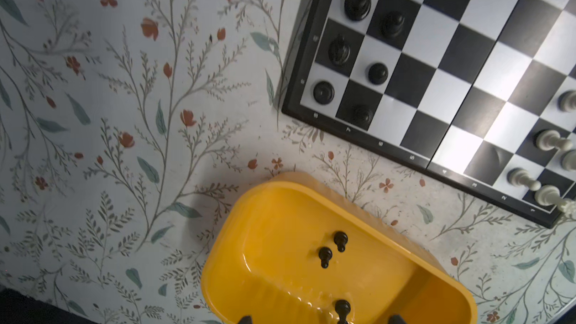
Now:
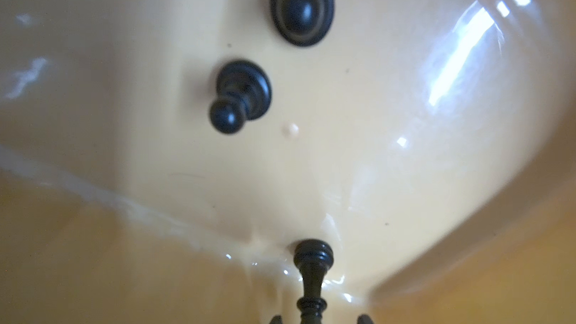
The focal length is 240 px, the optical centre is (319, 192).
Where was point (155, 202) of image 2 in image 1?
[288, 283]
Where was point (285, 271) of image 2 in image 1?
[330, 315]
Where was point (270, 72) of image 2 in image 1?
[331, 249]
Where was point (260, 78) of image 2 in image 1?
[329, 251]
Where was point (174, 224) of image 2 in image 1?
[292, 292]
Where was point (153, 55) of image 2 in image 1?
[302, 245]
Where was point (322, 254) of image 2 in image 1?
[346, 305]
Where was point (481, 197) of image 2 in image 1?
[402, 283]
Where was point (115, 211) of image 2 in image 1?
[275, 287]
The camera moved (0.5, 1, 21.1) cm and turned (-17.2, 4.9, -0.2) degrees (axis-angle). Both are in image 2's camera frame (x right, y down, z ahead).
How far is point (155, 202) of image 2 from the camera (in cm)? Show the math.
Match in image 1: (288, 283)
Lens distortion: small
Corrected for the turn = (288, 283) rotated by (17.2, -4.9, 0.2) degrees = (269, 207)
Parallax in x = 269 - 155 = 114 px
Pixels from centre = 269 - 319 = -50 px
Depth = (focal length × move right - pixels from centre × move ahead) / parallax = (240 × 0.5 - (-50) × 21.1) / 114 = (120 - (-1055)) / 114 = 1175 / 114 = 10.3 cm
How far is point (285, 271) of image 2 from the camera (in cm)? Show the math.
Match in image 1: (330, 315)
Lens distortion: small, but non-square pixels can throw off triangulation
Depth by eye ≈ 12.8 cm
